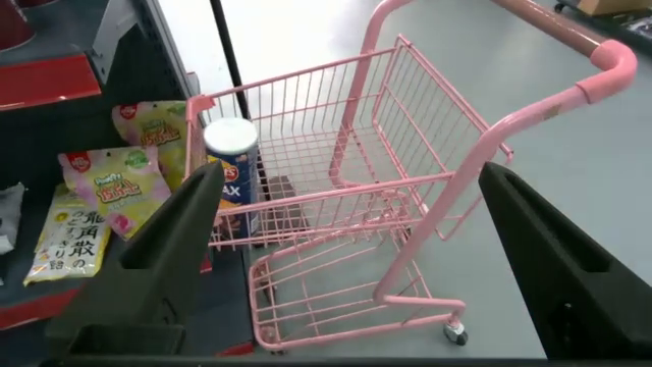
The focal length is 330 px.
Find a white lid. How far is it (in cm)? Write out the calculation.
Position in the image: (229, 133)
Edges: (204, 136), (257, 136)
Size in the image = 257 - 204 = 53 px
True size ≈ 6.6 cm
Depth = focal length · true size / size in the image = 330 · 6.6 / 53 = 41.1 cm
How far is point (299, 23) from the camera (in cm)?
236.5
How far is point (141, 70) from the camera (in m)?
0.670
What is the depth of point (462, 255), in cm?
130.0
